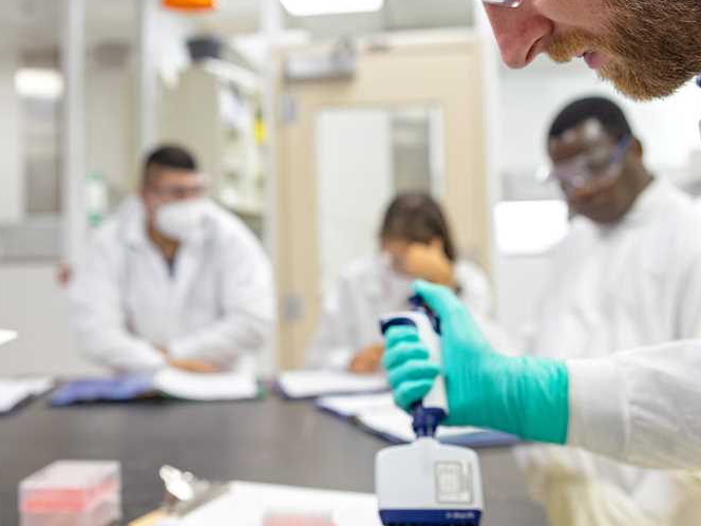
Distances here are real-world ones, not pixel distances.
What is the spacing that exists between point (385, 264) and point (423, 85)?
4.00 ft

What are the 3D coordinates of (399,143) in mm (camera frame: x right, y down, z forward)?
(223, -555, 4213)

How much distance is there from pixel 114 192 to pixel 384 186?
1712 millimetres

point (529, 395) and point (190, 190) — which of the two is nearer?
point (529, 395)

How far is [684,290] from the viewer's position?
2.06 metres

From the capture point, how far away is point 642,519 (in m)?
1.87

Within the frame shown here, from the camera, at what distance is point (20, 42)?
16.9ft

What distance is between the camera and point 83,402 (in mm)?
2162

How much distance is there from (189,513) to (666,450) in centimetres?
61

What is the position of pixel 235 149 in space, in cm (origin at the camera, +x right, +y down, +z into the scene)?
(-65, -65, 512)

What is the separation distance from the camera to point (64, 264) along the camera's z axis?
14.5ft

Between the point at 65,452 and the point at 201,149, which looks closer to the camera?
the point at 65,452

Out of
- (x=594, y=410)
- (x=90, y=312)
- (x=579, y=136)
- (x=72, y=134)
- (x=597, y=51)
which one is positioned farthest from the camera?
(x=72, y=134)

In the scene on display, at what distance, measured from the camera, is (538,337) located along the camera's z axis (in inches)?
93.2

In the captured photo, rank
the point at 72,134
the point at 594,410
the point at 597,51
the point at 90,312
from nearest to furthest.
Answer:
the point at 597,51
the point at 594,410
the point at 90,312
the point at 72,134

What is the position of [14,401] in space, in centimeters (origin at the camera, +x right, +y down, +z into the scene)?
(-78, 32, 207)

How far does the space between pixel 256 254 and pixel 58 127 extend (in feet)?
6.13

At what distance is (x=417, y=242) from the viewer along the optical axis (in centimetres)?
297

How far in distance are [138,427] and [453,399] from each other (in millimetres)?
896

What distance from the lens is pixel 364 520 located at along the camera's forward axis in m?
1.20

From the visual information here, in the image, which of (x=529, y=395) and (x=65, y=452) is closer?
(x=529, y=395)

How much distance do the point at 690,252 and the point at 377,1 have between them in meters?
3.66

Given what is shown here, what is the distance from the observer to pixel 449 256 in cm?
309
